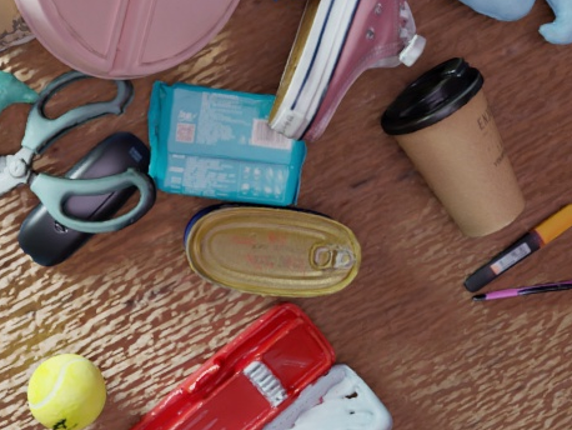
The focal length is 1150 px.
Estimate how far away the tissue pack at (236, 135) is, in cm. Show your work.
Edge pixels: (149, 144), (305, 144)
True size across the line of sight ≈ 13.0 cm
Size in the image = 305 - 149 = 156 px
Depth = focal length × true size / size in the image = 1150 × 13.0 / 156 = 95.8 cm
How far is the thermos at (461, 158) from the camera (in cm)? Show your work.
Edge pixels: (413, 79), (519, 215)
True size across the line of sight ≈ 14.5 cm
Size in the image = √((519 - 413)² + (215 - 79)²) = 172 px
Depth = focal length × true size / size in the image = 1150 × 14.5 / 172 = 96.9 cm
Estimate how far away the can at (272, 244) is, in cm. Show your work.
Edge pixels: (184, 245), (361, 258)
True size across the line of sight ≈ 15.1 cm
Size in the image = √((361 - 184)² + (258 - 245)²) = 177 px
Depth = focal length × true size / size in the image = 1150 × 15.1 / 177 = 98.1 cm
